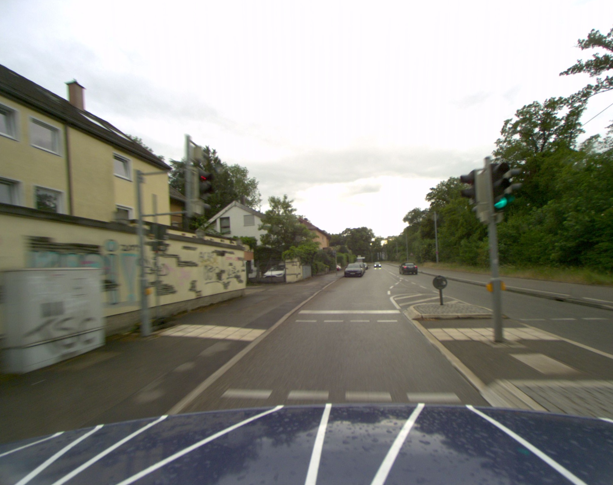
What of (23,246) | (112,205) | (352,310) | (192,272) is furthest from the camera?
(112,205)

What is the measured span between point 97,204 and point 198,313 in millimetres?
9229

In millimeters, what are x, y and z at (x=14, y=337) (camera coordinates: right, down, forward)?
(-3927, 1309, 3971)

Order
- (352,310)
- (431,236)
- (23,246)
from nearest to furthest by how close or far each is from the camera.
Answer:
1. (23,246)
2. (352,310)
3. (431,236)

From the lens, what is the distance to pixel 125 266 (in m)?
6.28

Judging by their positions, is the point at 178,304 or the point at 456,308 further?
the point at 456,308

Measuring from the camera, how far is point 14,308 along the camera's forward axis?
400cm

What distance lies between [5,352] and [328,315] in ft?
21.9

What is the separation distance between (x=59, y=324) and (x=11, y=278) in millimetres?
890

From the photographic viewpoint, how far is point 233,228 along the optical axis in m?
35.5

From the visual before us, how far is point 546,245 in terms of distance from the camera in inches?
653

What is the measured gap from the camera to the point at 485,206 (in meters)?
4.88

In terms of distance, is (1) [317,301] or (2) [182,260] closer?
(2) [182,260]

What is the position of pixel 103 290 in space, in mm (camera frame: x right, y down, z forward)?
(-3970, 986, 5726)

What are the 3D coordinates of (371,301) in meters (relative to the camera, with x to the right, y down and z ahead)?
(2.87, 2.55, 11.50)

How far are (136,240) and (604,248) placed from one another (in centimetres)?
1856

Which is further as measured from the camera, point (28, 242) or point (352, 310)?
point (352, 310)

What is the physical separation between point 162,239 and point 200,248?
2989 millimetres

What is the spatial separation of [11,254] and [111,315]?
1.94m

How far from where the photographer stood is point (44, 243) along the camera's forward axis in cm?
484

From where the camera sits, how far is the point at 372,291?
50.0 ft

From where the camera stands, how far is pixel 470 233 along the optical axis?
38060mm

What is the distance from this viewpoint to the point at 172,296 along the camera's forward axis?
7.58 m
